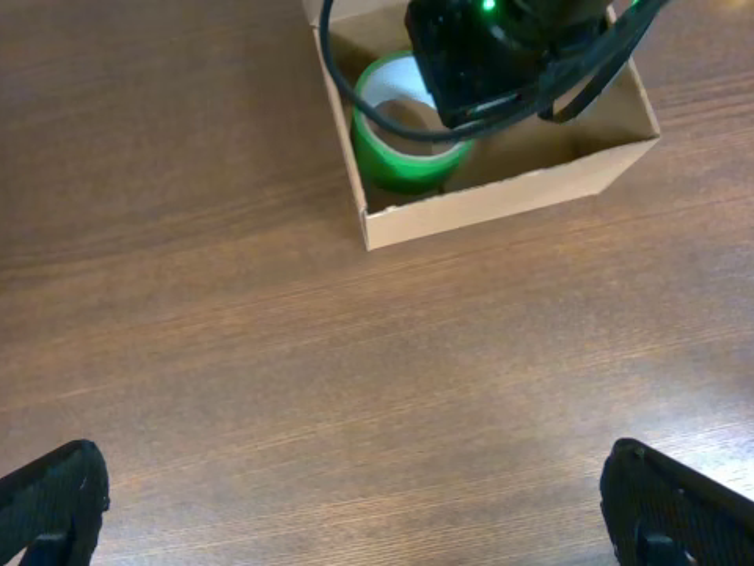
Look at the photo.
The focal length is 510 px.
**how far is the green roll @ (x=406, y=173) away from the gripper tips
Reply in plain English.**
The gap is 308 millimeters.

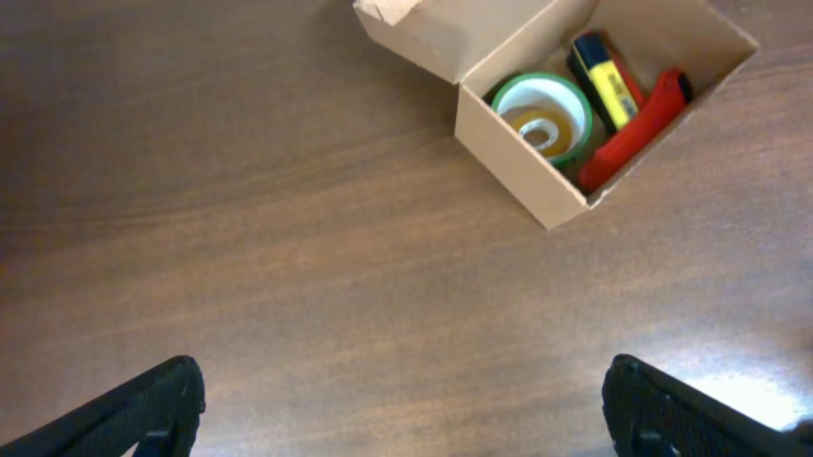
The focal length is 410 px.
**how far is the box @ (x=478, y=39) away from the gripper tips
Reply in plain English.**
The gap is 303 millimeters.

